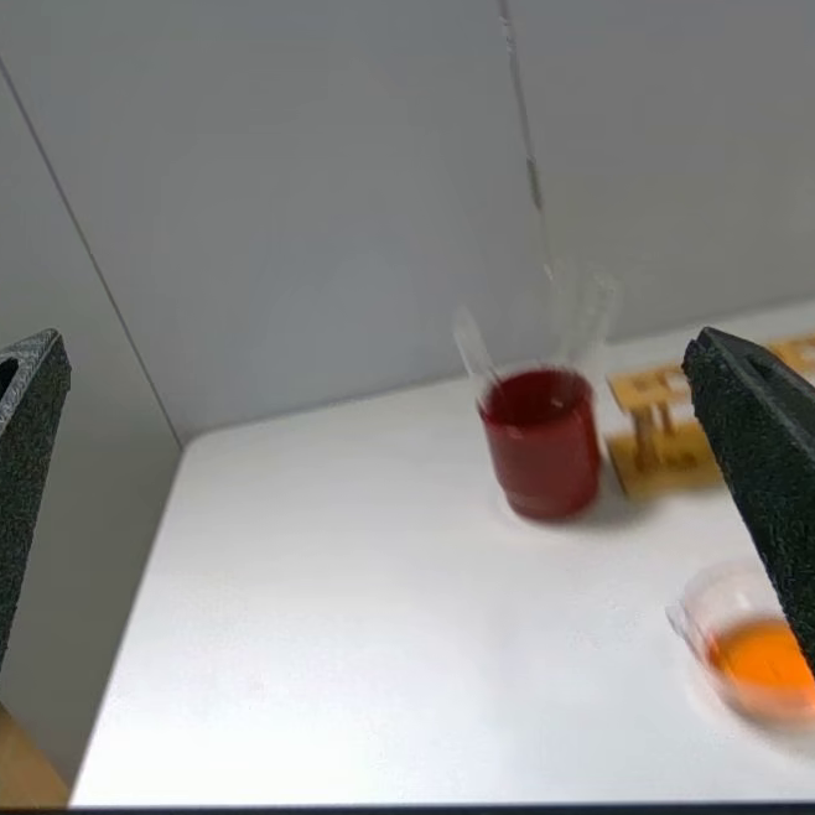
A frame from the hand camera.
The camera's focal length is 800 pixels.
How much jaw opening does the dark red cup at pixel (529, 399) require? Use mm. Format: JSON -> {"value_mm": 73}
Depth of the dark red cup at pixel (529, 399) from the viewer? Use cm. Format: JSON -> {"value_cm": 59.6}
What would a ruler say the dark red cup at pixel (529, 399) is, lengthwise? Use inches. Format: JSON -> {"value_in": 4.3}
